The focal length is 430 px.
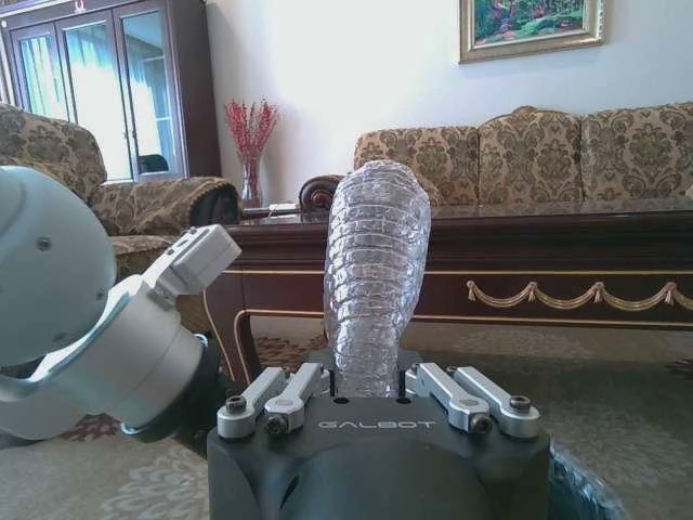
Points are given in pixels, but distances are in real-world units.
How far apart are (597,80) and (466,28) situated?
826 millimetres

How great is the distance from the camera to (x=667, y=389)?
1.125 m

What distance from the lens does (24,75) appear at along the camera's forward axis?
3.164m

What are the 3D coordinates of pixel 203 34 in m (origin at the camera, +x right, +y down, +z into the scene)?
(-0.992, -1.640, 3.027)

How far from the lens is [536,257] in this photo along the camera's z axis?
76.6cm

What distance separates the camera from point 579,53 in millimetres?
2440

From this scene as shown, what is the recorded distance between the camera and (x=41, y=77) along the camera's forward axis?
3.135 m

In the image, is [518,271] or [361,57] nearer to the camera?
[518,271]

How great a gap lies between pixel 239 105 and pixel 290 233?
2307 millimetres

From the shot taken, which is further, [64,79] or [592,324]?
[64,79]

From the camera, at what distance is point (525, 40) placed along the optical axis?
2505 millimetres

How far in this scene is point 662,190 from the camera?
2.053 meters

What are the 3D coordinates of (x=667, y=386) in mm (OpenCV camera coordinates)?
(891, 339, 1146)

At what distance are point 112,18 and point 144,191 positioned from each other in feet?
6.165

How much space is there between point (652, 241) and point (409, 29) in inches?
97.08

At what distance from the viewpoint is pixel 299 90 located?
117.17 inches

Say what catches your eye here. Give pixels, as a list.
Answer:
- upright clear plastic bottle (374, 275)
